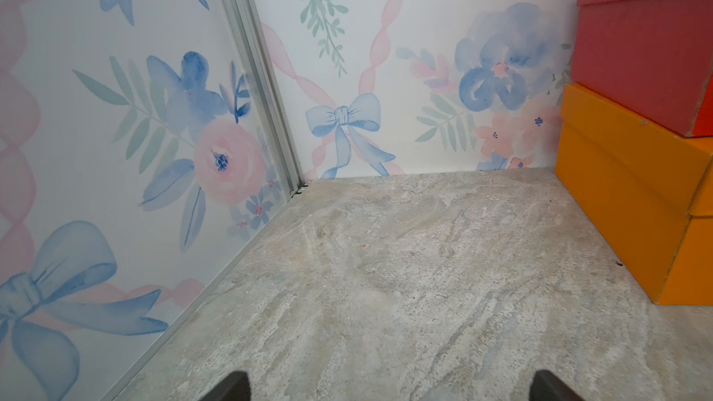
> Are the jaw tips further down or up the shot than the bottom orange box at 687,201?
Down
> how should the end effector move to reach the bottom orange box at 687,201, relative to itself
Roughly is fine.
8 in to the right / 0 in up / 4 in forward
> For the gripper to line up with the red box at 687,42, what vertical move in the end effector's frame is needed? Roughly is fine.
4 in up
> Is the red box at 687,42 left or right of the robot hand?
Right
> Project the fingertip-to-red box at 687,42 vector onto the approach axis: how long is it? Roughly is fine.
~6 in
